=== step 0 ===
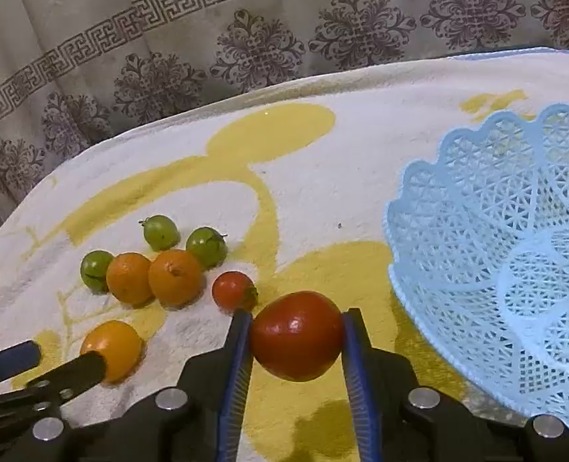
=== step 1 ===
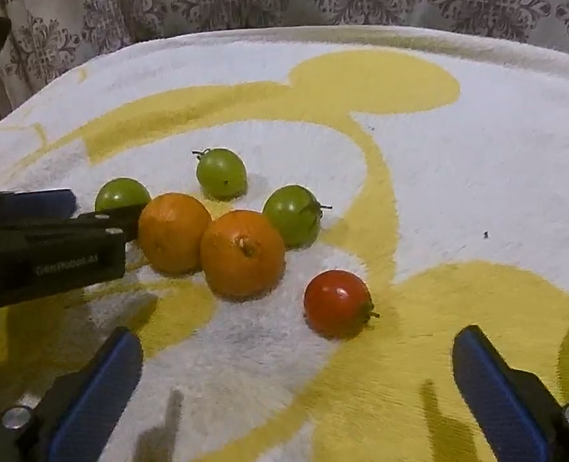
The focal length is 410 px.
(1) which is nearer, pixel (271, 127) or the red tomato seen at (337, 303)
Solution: The red tomato seen at (337, 303).
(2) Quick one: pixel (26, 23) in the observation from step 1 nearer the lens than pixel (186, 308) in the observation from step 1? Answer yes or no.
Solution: No.
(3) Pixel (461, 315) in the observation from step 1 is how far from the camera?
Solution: 166 millimeters.
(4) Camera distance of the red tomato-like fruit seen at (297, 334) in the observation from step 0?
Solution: 110 millimeters.
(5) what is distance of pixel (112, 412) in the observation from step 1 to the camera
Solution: 93 millimeters.
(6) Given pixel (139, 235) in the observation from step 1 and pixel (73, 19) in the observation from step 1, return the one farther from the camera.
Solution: Pixel (73, 19) in the observation from step 1.
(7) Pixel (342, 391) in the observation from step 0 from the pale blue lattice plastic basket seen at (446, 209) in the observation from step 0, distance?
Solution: 112 millimeters.
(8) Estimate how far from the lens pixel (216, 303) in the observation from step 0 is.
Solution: 263 millimeters.
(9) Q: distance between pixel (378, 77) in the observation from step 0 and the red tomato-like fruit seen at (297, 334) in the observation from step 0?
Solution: 400 millimeters.
